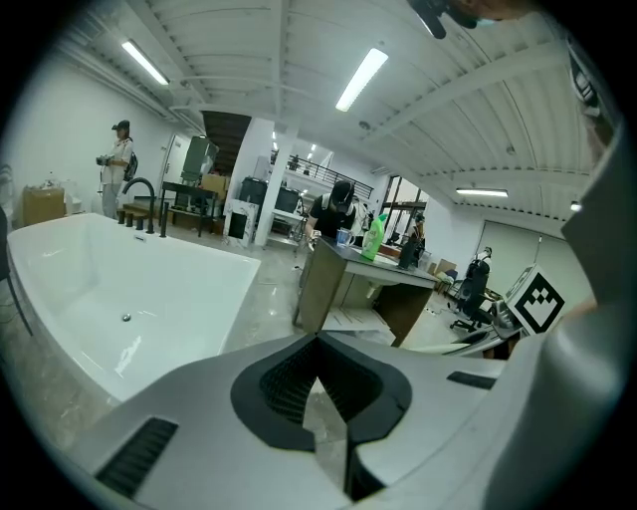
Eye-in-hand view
Query: Report the depth value at the spot at pixel <263, 122>. (in inches)
Result: about 113.7 in
Query: From where this photo was taken, how far away is the spot at pixel <243, 315>, in inches?
Result: about 18.6 in
Query: How far does the camera sit from the spot at pixel <293, 322>, in inches?
Result: about 46.1 in
Query: Next: the spot at pixel <199, 292> or the spot at pixel <230, 274>, which is closer to the camera?
Result: the spot at pixel <199, 292>
Query: Can you tell how far the spot at pixel <444, 170> is from the camera, in inches?
Result: about 101.9 in
